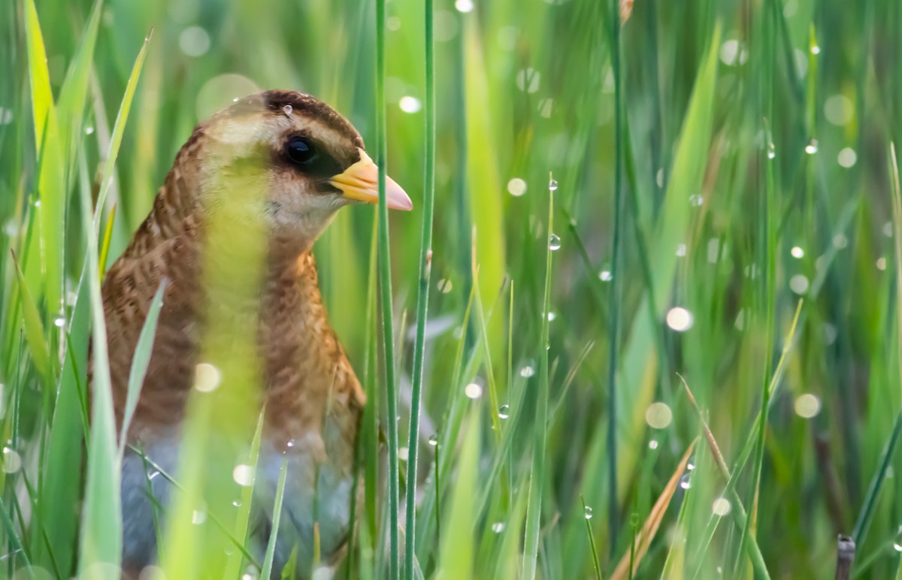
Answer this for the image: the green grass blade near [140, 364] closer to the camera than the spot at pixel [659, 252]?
yes
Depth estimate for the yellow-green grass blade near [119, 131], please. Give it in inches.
14.2 inches
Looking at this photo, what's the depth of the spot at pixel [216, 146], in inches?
16.7 inches
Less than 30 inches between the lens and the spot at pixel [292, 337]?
yes
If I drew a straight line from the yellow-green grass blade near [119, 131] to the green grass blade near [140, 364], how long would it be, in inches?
2.2 inches
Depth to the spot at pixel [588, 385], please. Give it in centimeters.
49.0 centimeters
